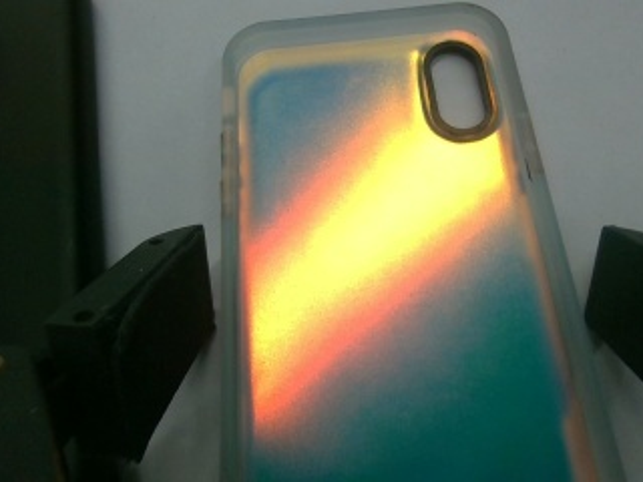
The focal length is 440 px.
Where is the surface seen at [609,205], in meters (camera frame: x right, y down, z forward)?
(0.072, -0.009, 0.103)

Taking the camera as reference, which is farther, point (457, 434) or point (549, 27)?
point (549, 27)

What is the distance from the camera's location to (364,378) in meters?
0.09

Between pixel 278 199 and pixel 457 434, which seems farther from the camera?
pixel 278 199

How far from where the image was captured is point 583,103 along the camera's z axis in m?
0.11

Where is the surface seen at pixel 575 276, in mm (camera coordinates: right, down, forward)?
(60, 8, 98)

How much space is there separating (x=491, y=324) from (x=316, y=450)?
47 millimetres

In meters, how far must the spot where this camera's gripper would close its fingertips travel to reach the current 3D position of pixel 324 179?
0.03

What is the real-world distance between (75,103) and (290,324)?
0.258 feet

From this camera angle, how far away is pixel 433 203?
0.11m

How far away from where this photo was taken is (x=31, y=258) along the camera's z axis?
0.10m

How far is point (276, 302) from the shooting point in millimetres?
101

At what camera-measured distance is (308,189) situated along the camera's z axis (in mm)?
110

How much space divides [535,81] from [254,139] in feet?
0.26

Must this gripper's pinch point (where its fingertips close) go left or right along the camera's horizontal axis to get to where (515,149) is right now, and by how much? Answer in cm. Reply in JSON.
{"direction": "right", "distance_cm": 3.2}

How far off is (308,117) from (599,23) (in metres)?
0.09

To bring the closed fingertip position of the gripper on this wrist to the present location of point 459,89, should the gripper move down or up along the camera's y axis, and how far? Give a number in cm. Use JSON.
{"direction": "up", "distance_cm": 4.4}

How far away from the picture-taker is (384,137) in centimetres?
11.3

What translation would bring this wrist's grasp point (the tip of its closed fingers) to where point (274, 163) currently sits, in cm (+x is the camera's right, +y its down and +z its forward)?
(-3.0, -2.2, 0.3)

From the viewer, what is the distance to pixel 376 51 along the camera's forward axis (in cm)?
12.3

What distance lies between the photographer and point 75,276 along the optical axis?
0.321 ft

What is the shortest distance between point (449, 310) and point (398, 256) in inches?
0.67

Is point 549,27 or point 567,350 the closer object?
point 567,350

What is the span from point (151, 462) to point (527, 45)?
0.14 metres

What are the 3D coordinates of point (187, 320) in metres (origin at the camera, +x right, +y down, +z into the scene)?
(-0.024, 0.014, 0.080)
